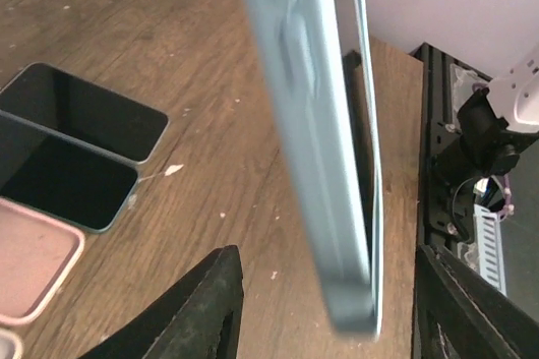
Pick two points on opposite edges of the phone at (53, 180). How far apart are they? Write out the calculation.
Physical size: about 6.8 cm
Endpoints: (41, 211), (69, 142)
Apparent size = sqrt((69 - 41)^2 + (211 - 142)^2) = 74 px
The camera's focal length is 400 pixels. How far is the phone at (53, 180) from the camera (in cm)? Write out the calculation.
Depth = focal length * physical size / apparent size = 400 * 6.8 / 74 = 36.8 cm
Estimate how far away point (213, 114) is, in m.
0.470
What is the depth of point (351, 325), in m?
0.098
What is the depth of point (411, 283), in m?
0.445
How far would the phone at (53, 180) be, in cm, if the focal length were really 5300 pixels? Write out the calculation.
Depth = focal length * physical size / apparent size = 5300 * 6.8 / 74 = 487.0 cm
